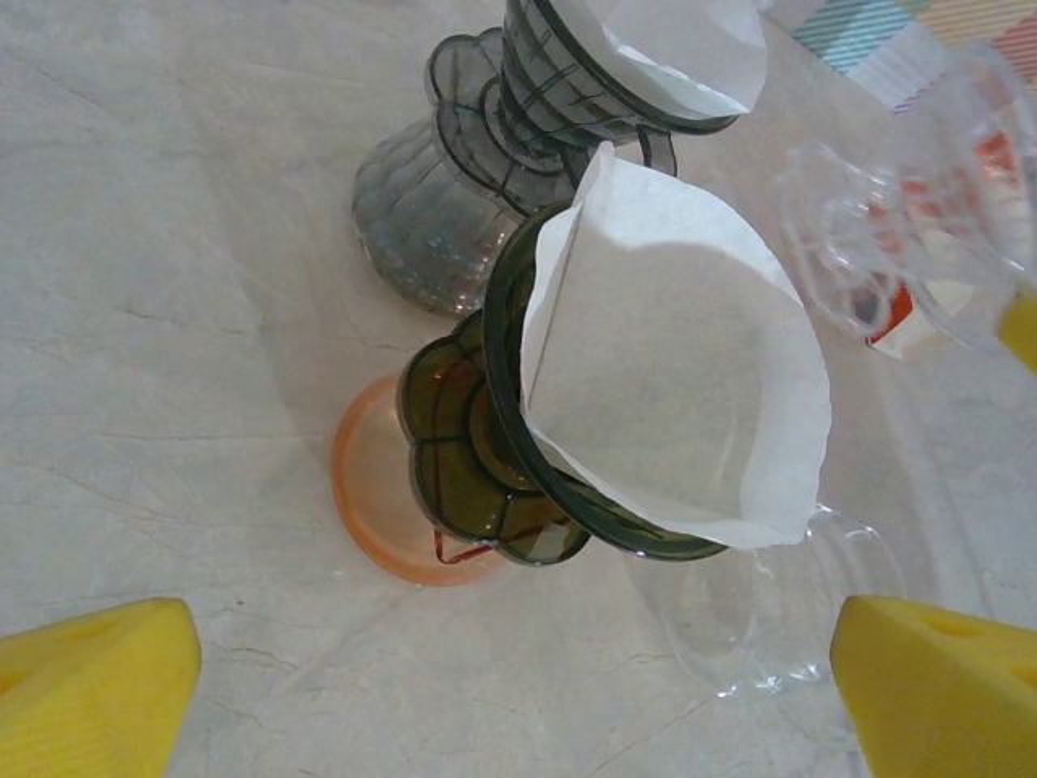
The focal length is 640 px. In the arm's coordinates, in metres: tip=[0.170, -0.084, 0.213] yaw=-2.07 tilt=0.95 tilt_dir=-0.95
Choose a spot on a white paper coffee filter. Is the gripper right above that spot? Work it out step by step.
White paper coffee filter: at (673, 380)
Where the gripper would land: (251, 637)
Gap right in the image ≈ 0.095 m
Gap up in the image ≈ 0.078 m
Image right, in the arm's axes = (cos(yaw), sin(yaw)) = (cos(-2.07), sin(-2.07)) = (-0.479, -0.878)
Image up, in the arm's axes = (-sin(yaw), cos(yaw)) = (0.878, -0.479)
Move = gap right × image right + gap up × image up = 0.095 × (-0.479, -0.878) + 0.078 × (0.878, -0.479) = (0.023, -0.121) m
New position = tip + move = (0.170, -0.084) + (0.023, -0.121) = (0.193, -0.205) m
Distance to move = √(0.023² + (-0.121)²) = 0.123 m
Lined up (within 0.02 m)? 0.123 ≥ 0.02, so no
